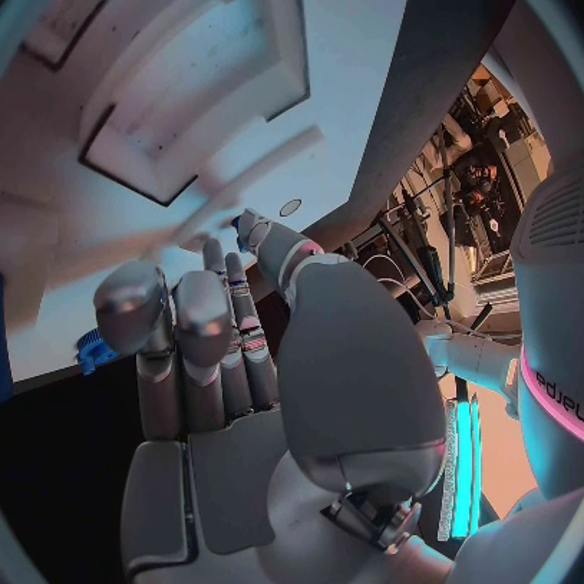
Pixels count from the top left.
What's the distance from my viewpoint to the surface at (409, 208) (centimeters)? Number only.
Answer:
61.1
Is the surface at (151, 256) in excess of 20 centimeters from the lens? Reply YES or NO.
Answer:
NO
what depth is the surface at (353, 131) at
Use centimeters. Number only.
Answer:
12.0
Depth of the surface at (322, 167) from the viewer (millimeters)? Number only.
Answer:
142
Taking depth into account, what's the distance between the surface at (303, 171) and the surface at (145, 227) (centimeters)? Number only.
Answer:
10.8
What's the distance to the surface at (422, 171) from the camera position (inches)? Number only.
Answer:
79.9
